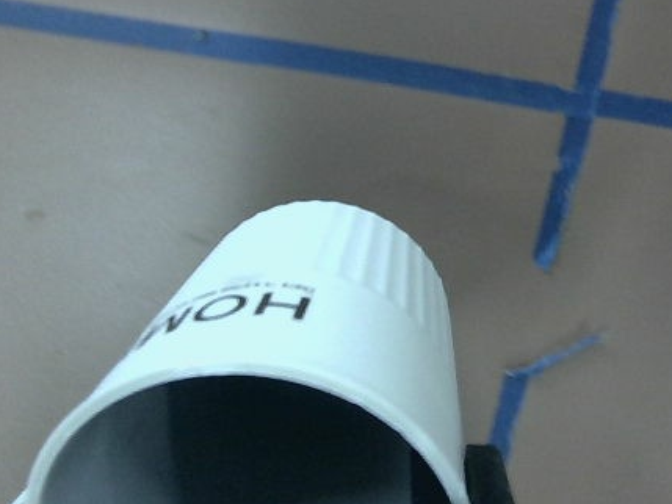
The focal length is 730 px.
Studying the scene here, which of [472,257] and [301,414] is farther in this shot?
[472,257]

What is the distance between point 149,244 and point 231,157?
4.5 centimetres

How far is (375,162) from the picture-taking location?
264 millimetres

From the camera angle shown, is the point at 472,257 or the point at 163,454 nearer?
the point at 163,454

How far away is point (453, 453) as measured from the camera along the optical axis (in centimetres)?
13.7

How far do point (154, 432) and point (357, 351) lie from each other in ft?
0.247

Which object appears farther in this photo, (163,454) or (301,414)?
(301,414)

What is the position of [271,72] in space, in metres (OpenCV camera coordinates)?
(-0.023, -0.064, 0.260)

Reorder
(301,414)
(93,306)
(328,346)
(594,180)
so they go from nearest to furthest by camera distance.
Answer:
(328,346) < (301,414) < (594,180) < (93,306)

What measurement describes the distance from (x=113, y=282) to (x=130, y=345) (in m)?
0.025

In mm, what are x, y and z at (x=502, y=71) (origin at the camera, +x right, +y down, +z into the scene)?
(59, -64, 253)

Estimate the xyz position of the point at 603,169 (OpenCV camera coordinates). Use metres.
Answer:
(0.097, -0.030, 0.257)

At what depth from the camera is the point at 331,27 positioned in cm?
25.5

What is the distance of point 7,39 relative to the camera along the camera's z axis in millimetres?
266

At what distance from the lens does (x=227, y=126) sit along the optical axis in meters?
0.266

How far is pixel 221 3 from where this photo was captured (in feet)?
0.844

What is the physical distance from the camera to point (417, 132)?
0.260 metres

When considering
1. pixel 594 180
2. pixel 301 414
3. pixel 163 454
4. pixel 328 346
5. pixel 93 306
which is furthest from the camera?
pixel 93 306

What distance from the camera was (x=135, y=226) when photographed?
0.276m

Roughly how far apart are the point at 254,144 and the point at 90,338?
0.098m

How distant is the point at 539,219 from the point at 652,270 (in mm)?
47

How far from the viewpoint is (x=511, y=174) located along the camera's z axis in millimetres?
260

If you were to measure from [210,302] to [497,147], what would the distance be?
0.147m
